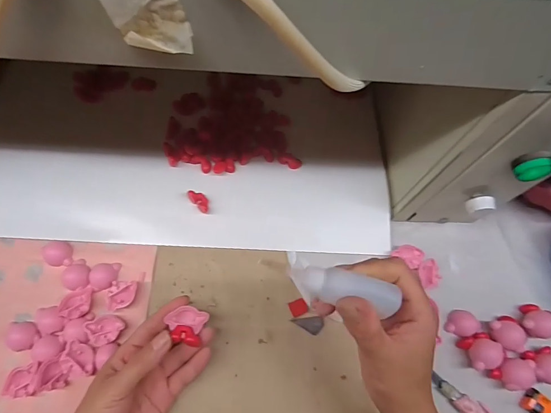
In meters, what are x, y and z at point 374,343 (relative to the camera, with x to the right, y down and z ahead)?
(0.064, 0.090, 0.221)

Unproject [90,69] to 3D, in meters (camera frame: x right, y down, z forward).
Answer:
(-0.256, -0.189, 0.453)

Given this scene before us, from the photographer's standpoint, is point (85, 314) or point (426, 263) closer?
point (85, 314)

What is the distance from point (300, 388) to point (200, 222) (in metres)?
0.212

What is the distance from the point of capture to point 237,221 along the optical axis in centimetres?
41.5

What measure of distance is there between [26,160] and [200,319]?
0.295 meters

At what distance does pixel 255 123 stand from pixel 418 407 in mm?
349

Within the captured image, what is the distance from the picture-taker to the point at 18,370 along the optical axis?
29.8 cm

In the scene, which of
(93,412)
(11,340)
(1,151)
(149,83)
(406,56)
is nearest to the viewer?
(406,56)

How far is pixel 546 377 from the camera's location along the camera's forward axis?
350mm

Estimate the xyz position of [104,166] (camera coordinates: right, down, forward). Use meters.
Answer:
(-0.219, -0.051, 0.418)

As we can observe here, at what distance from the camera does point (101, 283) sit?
349 mm

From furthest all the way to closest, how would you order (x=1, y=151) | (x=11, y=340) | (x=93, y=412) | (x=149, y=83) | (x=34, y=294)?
(x=149, y=83) → (x=1, y=151) → (x=34, y=294) → (x=11, y=340) → (x=93, y=412)

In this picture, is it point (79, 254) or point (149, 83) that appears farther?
point (149, 83)

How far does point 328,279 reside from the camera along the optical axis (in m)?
0.222

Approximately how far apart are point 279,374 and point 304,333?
4.9 centimetres

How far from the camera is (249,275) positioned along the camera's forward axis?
1.248ft

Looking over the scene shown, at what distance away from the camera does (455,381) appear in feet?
1.183

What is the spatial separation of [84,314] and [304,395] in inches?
9.38

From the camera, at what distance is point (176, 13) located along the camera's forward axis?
0.588 feet

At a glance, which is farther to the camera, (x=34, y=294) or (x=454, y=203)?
(x=454, y=203)

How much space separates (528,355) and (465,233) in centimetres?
14.3

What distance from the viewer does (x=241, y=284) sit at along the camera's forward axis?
14.79 inches
